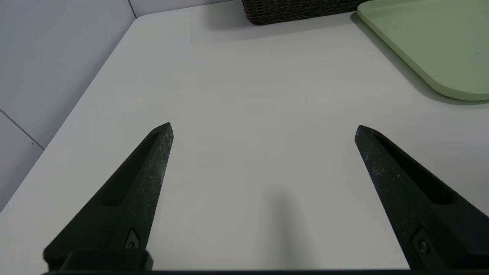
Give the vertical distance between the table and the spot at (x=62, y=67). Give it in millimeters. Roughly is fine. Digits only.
39
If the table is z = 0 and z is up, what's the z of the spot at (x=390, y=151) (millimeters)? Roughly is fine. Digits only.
93
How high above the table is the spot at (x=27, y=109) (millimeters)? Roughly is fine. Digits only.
36
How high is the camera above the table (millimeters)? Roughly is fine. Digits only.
175
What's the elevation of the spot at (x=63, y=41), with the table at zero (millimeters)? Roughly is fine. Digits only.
61
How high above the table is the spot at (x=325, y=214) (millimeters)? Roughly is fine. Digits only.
0
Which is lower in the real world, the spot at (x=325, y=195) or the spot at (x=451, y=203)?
spot at (x=325, y=195)
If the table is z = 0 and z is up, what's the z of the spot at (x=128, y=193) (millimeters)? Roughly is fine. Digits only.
112
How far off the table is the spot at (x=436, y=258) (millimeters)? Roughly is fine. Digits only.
92
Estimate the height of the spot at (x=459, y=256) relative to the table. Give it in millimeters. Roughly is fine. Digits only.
101
